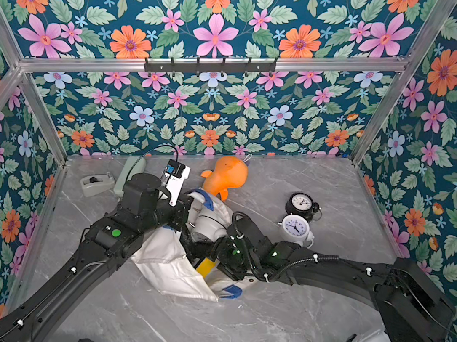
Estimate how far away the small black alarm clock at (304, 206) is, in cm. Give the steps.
Real size ≈ 12.0 cm
Edge pixels: (287, 202), (320, 210)
Apparent size = √((320 − 287)² + (210 − 202)²) = 34 px
Focal length ≈ 310 px
Distance = focal length × real size / apparent size = 310 × 12.0 / 34 = 109.4 cm
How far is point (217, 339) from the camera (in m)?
0.817
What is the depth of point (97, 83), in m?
1.013
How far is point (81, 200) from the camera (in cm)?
110.3
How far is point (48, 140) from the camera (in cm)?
117.3
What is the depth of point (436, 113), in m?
0.864
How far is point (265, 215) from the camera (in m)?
1.058
